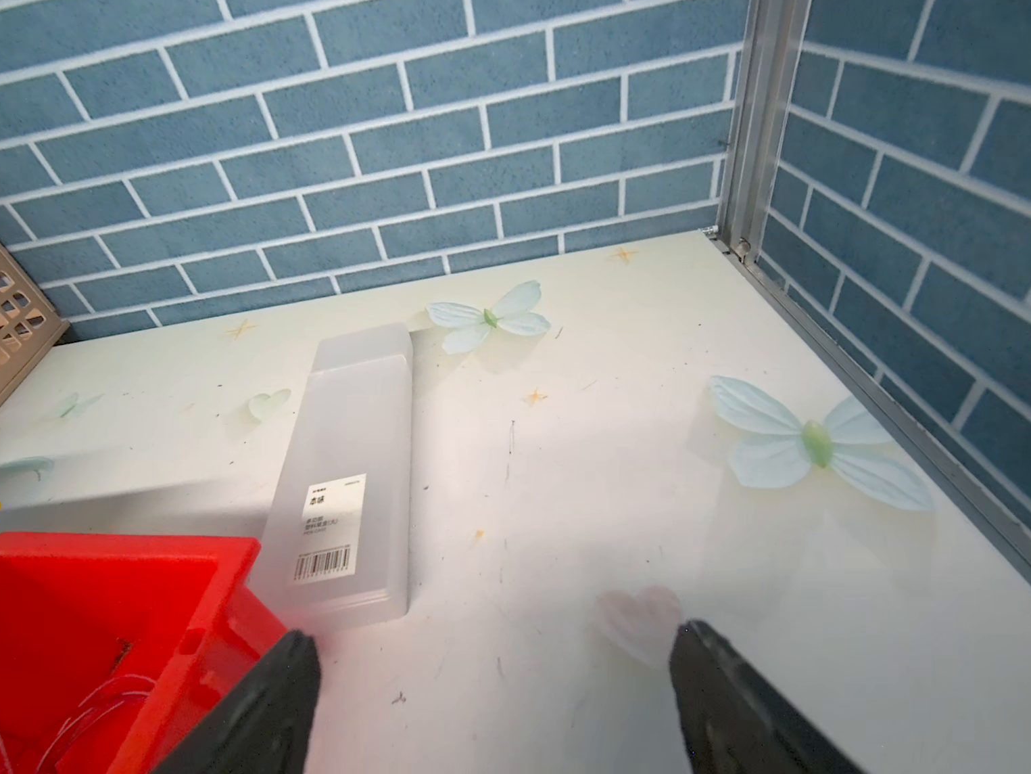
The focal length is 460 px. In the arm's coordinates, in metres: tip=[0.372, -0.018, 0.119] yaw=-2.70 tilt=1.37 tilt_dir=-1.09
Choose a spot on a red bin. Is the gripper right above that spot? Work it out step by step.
Red bin: at (68, 659)
Spot straight below the gripper: below the image
Offset right in the image: about -0.195 m
Offset up in the image: about 0.039 m
Image right, in the arm's axes = (cos(yaw), sin(yaw)) = (cos(-2.70), sin(-2.70)) = (-0.904, -0.427)
Image up, in the arm's axes = (-sin(yaw), cos(yaw)) = (0.427, -0.904)
Move = offset right * image right + offset up * image up = -0.195 * (-0.904, -0.427) + 0.039 * (0.427, -0.904) = (0.193, 0.048) m
Target = tip + move = (0.372, -0.018) + (0.193, 0.048) = (0.565, 0.030) m
Length of the move = sqrt(0.193^2 + 0.048^2) = 0.199 m
Lined up (within 0.02 m)? 0.199 >= 0.02, so no
